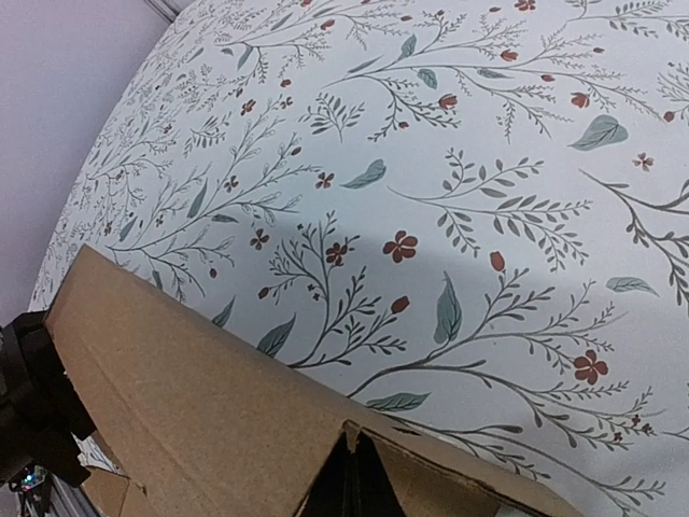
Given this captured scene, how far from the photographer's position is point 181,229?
271mm

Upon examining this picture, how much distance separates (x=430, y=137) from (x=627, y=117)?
4.43 inches

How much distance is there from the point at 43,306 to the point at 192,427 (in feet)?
1.619

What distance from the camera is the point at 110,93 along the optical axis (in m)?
0.532

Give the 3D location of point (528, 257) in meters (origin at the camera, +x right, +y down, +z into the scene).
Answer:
(0.081, 0.001, 0.149)

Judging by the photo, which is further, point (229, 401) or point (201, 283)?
point (201, 283)

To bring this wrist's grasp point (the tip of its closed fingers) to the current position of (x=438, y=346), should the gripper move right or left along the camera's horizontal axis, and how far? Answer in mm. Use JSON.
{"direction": "right", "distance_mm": 39}

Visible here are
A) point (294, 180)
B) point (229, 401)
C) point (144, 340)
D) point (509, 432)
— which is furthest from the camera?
point (294, 180)

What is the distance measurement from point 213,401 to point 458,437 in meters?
0.104

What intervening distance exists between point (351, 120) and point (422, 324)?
139 millimetres

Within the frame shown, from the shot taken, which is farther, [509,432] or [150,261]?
[150,261]

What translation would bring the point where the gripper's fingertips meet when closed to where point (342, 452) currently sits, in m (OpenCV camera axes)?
(-0.002, -0.009, -0.020)

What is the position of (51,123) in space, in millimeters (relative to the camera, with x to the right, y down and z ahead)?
(-494, -222, 449)

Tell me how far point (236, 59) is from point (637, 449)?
438 mm

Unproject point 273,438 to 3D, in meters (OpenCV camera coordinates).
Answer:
(-0.016, 0.042, 0.076)

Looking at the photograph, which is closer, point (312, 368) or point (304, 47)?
point (312, 368)

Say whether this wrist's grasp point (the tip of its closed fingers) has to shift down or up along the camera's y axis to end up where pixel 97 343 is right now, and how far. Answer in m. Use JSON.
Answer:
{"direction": "up", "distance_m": 0.020}

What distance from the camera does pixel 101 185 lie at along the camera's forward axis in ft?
1.307

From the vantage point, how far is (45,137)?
0.447 meters

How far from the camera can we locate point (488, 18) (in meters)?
0.207

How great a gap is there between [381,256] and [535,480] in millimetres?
127

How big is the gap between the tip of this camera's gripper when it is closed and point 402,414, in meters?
0.065

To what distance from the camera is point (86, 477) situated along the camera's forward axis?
0.134 meters

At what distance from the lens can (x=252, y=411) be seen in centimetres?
8.1

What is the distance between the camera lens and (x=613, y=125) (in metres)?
0.146

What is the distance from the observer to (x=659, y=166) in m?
0.129

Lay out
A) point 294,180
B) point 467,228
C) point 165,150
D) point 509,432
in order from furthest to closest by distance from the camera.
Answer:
point 165,150, point 294,180, point 467,228, point 509,432
